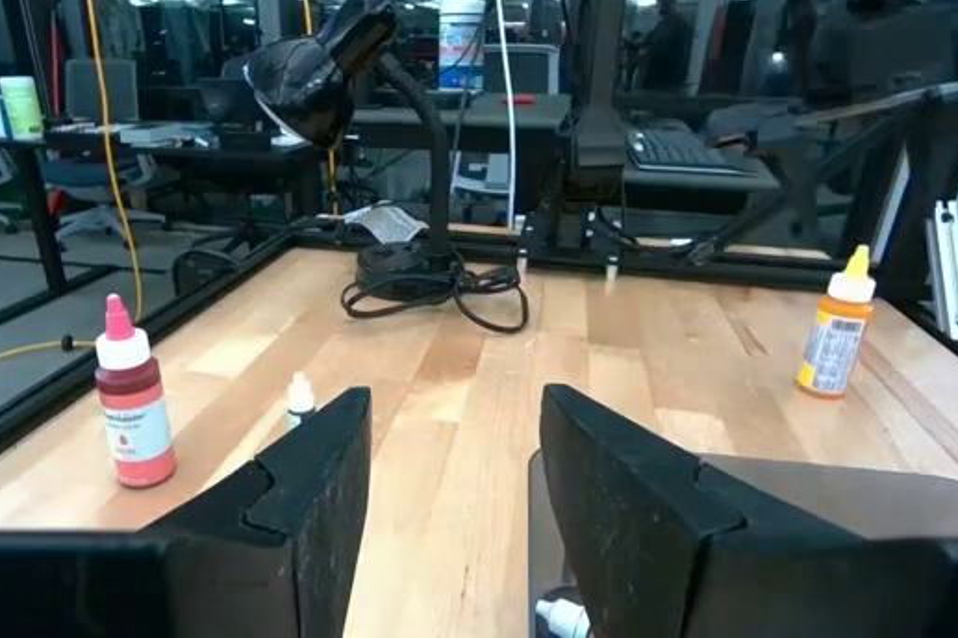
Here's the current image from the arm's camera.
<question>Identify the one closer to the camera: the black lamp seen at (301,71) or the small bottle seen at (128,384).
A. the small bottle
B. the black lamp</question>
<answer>A. the small bottle</answer>
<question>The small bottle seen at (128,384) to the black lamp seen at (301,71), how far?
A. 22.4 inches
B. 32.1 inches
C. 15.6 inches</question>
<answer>C. 15.6 inches</answer>
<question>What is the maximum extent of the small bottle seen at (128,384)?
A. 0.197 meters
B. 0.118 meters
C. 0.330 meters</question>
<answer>B. 0.118 meters</answer>
